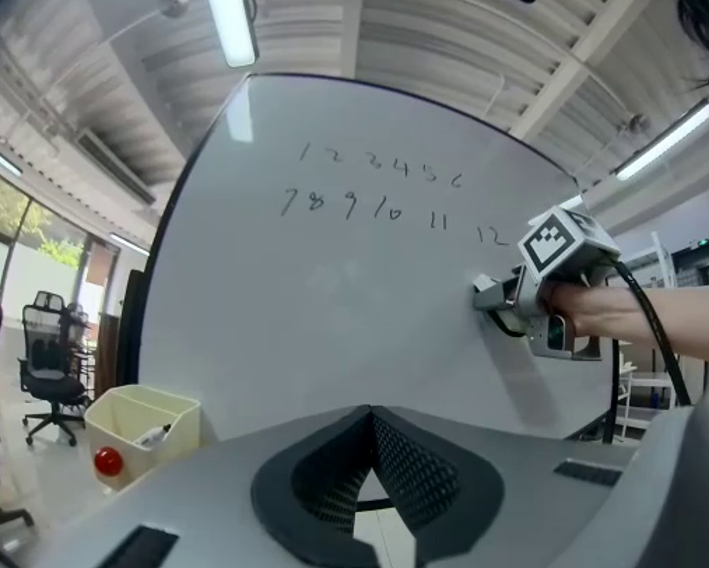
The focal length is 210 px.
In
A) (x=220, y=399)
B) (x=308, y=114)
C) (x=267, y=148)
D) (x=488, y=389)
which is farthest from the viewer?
(x=308, y=114)

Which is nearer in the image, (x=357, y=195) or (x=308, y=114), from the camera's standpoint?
(x=357, y=195)

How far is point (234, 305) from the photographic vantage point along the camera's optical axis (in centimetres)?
26.2

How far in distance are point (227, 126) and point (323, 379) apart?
504mm

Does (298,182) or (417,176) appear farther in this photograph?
(417,176)

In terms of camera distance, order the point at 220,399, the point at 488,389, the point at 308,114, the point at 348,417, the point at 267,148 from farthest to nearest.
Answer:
the point at 308,114 > the point at 267,148 > the point at 488,389 > the point at 220,399 > the point at 348,417

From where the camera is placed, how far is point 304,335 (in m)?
0.27

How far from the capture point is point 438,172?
38.6 cm

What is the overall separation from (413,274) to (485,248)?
17.2cm

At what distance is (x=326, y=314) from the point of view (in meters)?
0.28

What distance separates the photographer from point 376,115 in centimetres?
40.8

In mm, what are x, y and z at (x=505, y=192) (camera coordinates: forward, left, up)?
(415, -354, 226)

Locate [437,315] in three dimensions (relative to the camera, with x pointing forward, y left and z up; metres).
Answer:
(0.302, -0.125, -0.047)

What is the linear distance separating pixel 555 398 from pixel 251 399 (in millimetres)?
574

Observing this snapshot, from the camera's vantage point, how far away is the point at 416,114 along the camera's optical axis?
1.425 ft

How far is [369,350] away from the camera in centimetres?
27.3

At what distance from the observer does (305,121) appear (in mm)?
372

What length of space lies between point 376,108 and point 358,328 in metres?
0.49

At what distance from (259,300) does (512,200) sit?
565mm

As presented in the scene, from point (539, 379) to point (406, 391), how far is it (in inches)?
11.67

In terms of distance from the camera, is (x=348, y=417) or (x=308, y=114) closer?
(x=348, y=417)

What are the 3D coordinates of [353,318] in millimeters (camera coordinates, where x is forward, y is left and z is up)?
(282, 2, -46)

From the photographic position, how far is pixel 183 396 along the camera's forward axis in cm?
21.6
